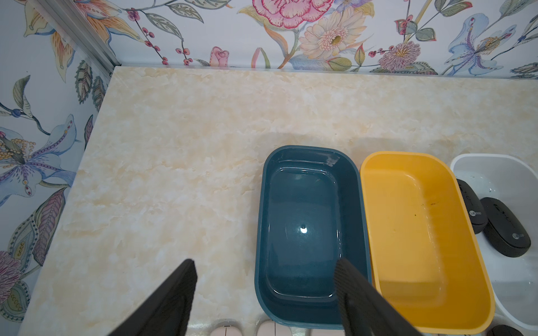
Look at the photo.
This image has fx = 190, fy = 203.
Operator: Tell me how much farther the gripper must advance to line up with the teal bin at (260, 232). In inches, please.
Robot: Roughly 5.7 in
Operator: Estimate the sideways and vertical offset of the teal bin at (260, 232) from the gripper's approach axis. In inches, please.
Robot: Left by 0.4 in, down by 4.8 in
